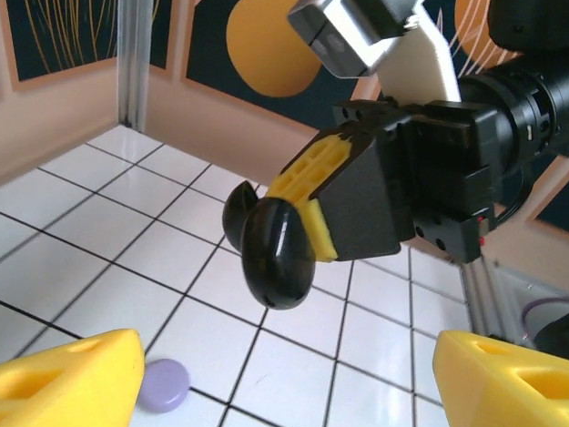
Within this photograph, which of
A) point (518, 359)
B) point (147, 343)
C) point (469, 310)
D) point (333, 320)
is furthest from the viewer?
point (469, 310)

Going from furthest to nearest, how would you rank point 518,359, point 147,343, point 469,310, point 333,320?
point 469,310 → point 333,320 → point 147,343 → point 518,359

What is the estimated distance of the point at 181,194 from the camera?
58.7 cm

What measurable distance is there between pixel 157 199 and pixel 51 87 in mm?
233

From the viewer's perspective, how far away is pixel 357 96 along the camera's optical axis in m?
0.624

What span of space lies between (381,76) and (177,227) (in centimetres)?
40.6

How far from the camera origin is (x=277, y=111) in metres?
0.677

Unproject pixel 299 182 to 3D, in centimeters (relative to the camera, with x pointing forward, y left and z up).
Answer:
(17.5, -0.7, 1.5)

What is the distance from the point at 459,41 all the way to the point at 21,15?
0.607 m

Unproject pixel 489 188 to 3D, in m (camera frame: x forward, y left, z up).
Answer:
(0.149, -0.085, 0.010)

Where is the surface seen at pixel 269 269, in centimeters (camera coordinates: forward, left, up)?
(12.9, 0.5, -2.0)

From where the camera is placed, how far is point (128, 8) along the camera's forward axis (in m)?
0.618

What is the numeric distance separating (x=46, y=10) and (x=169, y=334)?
466mm

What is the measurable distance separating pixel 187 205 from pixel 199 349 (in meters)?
0.249

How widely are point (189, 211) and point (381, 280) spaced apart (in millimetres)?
321

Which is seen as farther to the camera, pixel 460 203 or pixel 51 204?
pixel 51 204

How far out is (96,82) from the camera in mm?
638

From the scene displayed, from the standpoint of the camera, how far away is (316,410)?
37.7 cm

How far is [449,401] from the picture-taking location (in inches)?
3.26

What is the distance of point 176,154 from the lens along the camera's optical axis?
0.672 meters

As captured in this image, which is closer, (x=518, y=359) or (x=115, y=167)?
(x=518, y=359)

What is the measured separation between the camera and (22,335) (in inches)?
13.72

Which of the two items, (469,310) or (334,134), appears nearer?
(334,134)
